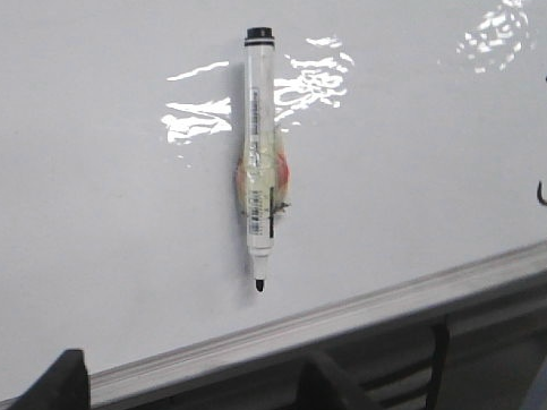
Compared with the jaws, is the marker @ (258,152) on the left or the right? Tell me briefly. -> Measured against the claw, the marker @ (258,152) lies right.
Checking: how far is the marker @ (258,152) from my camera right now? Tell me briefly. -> Relative to the camera, the marker @ (258,152) sits at a depth of 11.4 inches.
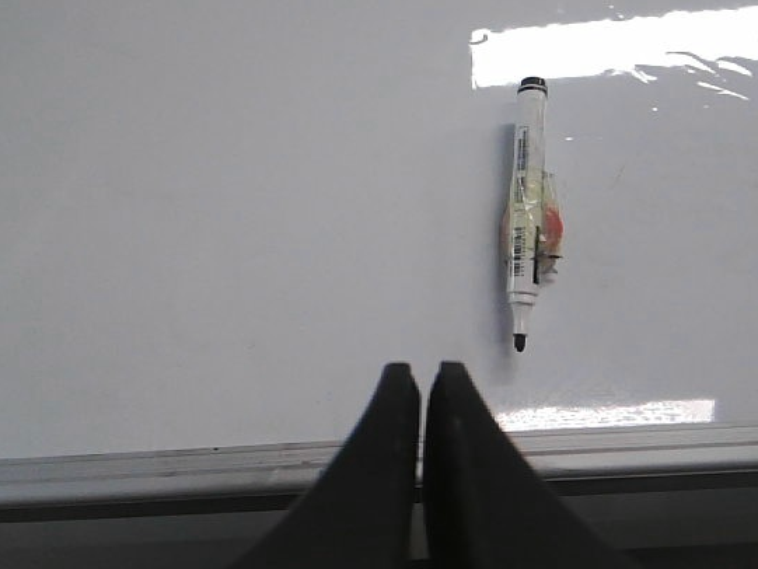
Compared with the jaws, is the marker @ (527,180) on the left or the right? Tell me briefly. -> Measured against the claw, the marker @ (527,180) lies right.
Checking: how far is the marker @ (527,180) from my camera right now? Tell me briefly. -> Relative to the camera, the marker @ (527,180) sits at a depth of 13.1 inches.
